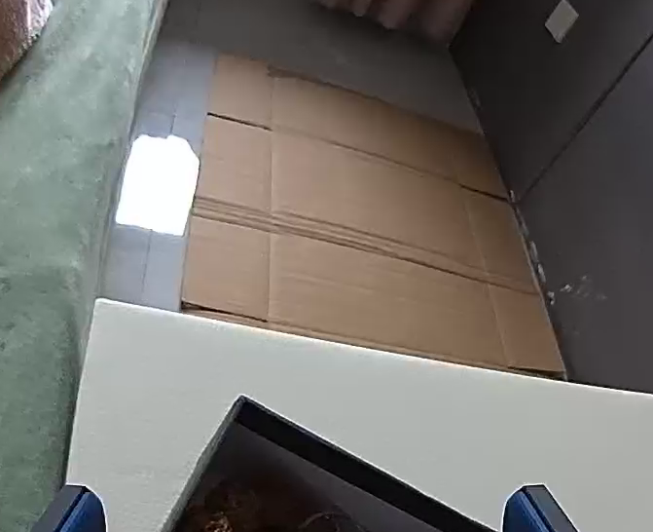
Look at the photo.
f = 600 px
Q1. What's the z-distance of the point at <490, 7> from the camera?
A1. Roughly 151.5 centimetres.

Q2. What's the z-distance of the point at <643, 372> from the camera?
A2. Roughly 85.1 centimetres.

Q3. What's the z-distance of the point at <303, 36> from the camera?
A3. Roughly 142.1 centimetres.

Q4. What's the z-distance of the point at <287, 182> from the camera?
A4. Roughly 105.0 centimetres.

